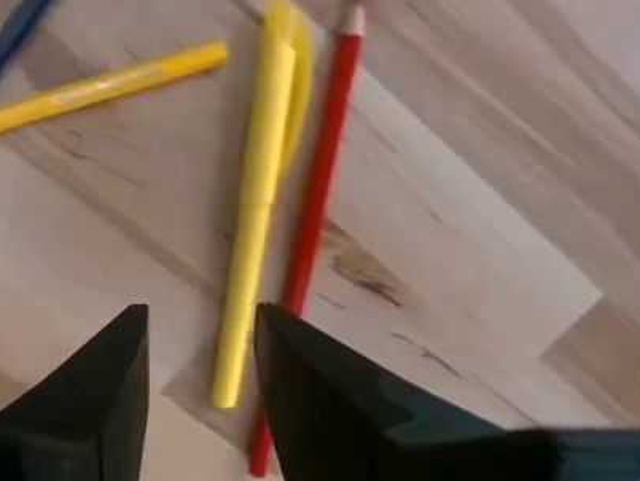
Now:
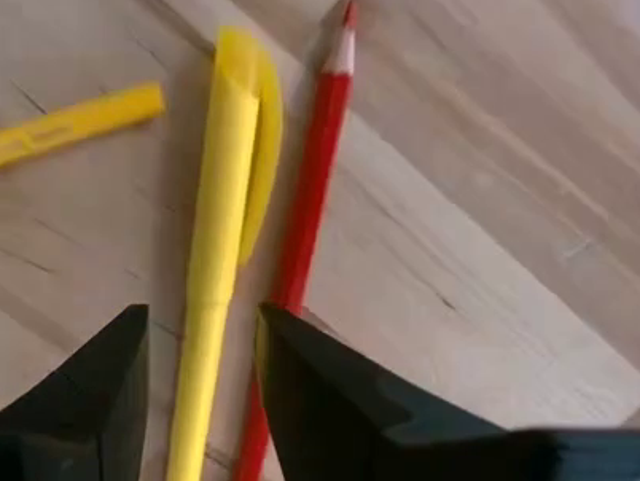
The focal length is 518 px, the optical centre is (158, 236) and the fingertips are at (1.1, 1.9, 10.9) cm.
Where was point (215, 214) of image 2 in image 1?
[261, 139]
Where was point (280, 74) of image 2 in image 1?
[310, 37]
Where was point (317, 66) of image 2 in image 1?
[336, 31]
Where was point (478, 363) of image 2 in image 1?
[461, 267]
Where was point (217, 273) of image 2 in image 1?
[262, 182]
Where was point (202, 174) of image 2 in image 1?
[253, 109]
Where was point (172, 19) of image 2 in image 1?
out of view
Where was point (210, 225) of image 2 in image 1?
[258, 146]
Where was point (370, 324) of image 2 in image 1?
[377, 231]
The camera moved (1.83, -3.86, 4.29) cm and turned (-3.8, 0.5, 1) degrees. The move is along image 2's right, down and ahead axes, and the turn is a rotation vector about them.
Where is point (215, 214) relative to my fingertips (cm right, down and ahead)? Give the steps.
Match in image 1: (261, 139)
Lens distortion: small
Corrected for the turn = (261, 139) rotated by (3.8, -0.5, -1) degrees = (256, 101)
Disparity in y = 101 - 214 = -113 px
Pixels from centre = 101 - 236 = -135 px
Depth = (focal length * move down - pixels from centre * move ahead) / disparity = (518 * (-3.86) - (-135) * 4.29) / (-113) = (-1999.48 - (-579.15)) / (-113) = -1420.33 / (-113) = 12.6 cm
Right of the camera = (x - centre x) * depth / focal length = (215 - 158) * 12.6 / 518 = 1.4 cm
Down from the camera = (y - centre y) * depth / focal length = (214 - 236) * 12.6 / 518 = -0.5 cm
Offset = (right, down, depth) - fingertips = (1.4, -0.5, 12.6) - (1.1, 1.9, 10.9) = (0.3, -2.4, 1.7) cm
Is that point where the fingertips would close? no
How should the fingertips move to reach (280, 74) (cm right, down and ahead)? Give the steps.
Match in image 1: (310, 37)
Lens distortion: small
Corrected for the turn = (310, 37) rotated by (3.8, -0.5, -1) degrees = (305, -6)
Disparity in y = -6 - 74 = -80 px
Pixels from centre = -6 - 236 = -242 px
Depth = (focal length * move down - pixels from centre * move ahead) / disparity = (518 * (-3.86) - (-242) * 4.29) / (-80) = (-1999.48 - (-1038.18)) / (-80) = -961.3 / (-80) = 12.0 cm
Right of the camera = (x - centre x) * depth / focal length = (280 - 158) * 12.0 / 518 = 2.8 cm
Down from the camera = (y - centre y) * depth / focal length = (74 - 236) * 12.0 / 518 = -3.8 cm
Offset = (right, down, depth) - fingertips = (2.8, -3.8, 12.0) - (1.1, 1.9, 10.9) = (1.7, -5.7, 1.1) cm
Is that point where the fingertips would close? no
